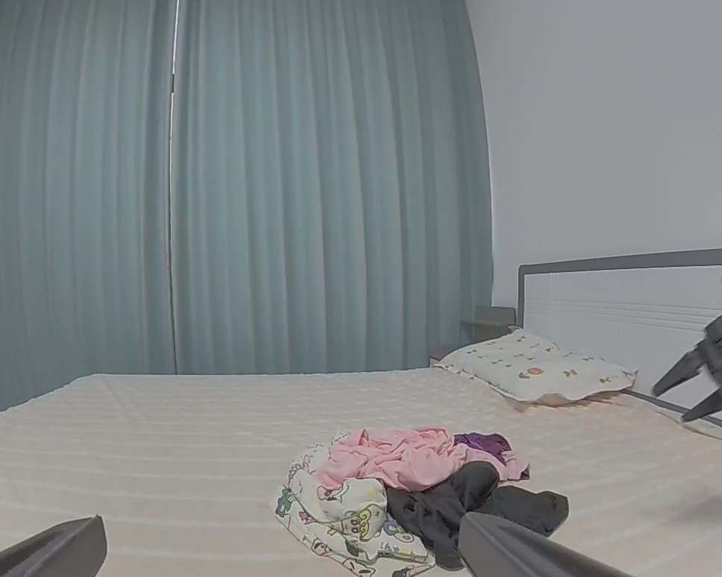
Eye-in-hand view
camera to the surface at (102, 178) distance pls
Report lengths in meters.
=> 1.7
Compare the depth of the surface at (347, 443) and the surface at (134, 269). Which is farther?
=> surface at (134, 269)
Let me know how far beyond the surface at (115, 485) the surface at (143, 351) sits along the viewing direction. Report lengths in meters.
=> 1.2
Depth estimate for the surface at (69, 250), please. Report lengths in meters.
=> 1.7
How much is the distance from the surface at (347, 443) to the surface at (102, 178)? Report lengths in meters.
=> 1.9
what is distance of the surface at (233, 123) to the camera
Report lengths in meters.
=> 1.9
